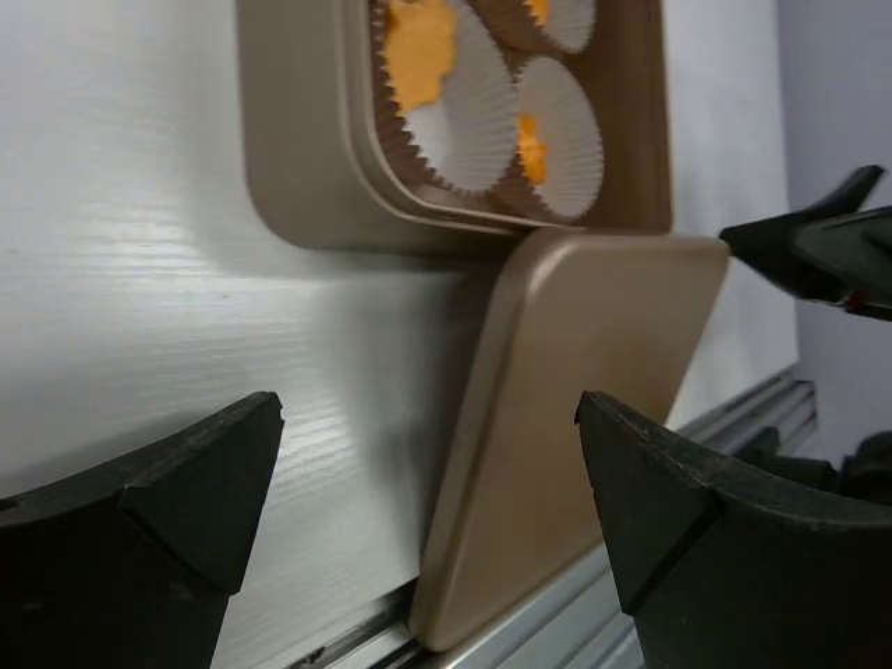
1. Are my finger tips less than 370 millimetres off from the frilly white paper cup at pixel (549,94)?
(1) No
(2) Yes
2
